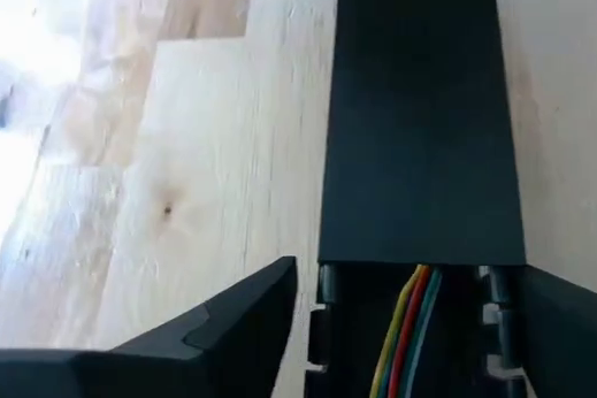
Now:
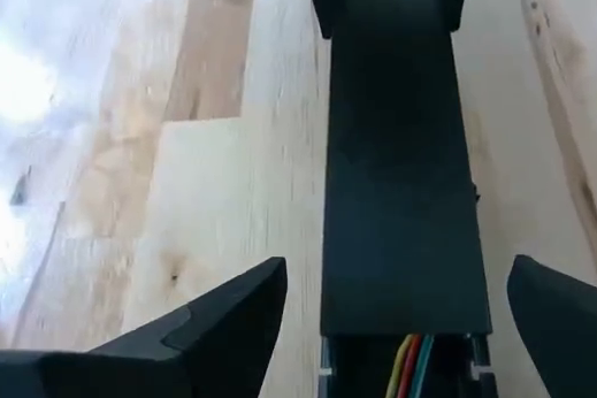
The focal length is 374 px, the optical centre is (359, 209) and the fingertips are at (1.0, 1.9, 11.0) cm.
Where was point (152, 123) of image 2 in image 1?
[146, 42]
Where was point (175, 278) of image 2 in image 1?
[168, 212]
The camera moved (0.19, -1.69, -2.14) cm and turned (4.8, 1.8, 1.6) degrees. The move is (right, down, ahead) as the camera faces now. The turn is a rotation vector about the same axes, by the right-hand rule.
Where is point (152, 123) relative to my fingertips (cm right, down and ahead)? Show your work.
In image 1: (146, 42)
Lens distortion: small
Without the rotation = (146, 42) rotated by (-4.8, -1.8, -1.6) degrees = (133, 82)
Disparity in y = 82 - 123 = -41 px
Pixels from centre = 82 - 209 = -127 px
Depth = (focal length × move down - pixels from centre × move ahead) / disparity = (374 × (-1.69) - (-127) × (-2.14)) / (-41) = (-632.06 - 271.78) / (-41) = -903.84 / (-41) = 22.0 cm
Right of the camera = (x - centre x) × depth / focal length = (152 - 359) × 22.0 / 374 = -12.2 cm
Down from the camera = (y - centre y) × depth / focal length = (123 - 209) × 22.0 / 374 = -5.1 cm
Offset = (right, down, depth) - fingertips = (-12.2, -5.1, 22.0) - (1.0, 1.9, 11.0) = (-13.2, -7.0, 11.0) cm
Would closing now pinch that exact spot? no
